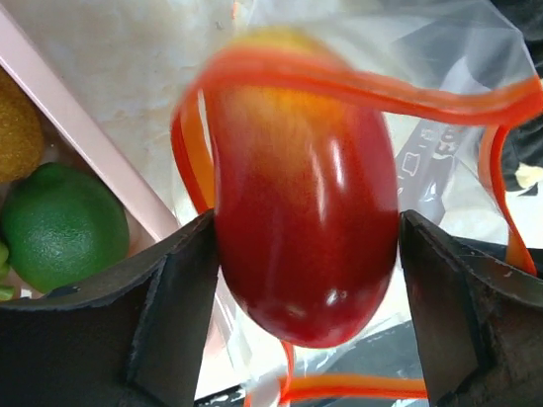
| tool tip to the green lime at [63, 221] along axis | 3.7 centimeters. |
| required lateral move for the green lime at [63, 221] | Left. |
